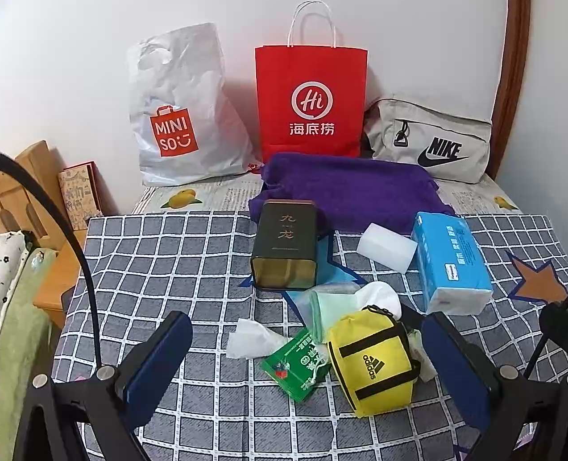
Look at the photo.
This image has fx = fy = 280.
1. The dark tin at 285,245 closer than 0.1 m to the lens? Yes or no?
no
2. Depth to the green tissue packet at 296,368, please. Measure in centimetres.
25.7 cm
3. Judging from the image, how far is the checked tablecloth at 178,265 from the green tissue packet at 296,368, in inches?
9.3 in
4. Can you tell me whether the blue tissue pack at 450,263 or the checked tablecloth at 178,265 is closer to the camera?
the blue tissue pack
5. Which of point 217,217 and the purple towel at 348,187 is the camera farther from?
the purple towel at 348,187
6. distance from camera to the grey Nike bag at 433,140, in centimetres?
53.7 cm
